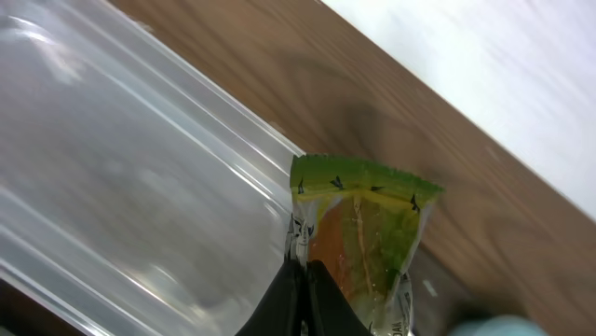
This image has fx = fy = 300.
<question>is the surface at (297, 29) more distant from the lens than the surface at (80, 206)
Answer yes or no.</question>
<answer>Yes.</answer>
<question>Quick one: depth of the surface at (201, 226) in m? Reply in plain English.</question>
<answer>That's 0.247 meters.</answer>
<question>Estimate the camera's range to the surface at (197, 134). Answer in m. Reply in plain English.</question>
<answer>The depth is 0.269 meters.</answer>
<question>How far would I have to move to get from the surface at (111, 224) to the surface at (297, 29) in a straight line in m? Reply in plain English.</question>
<answer>0.267 meters or so.</answer>
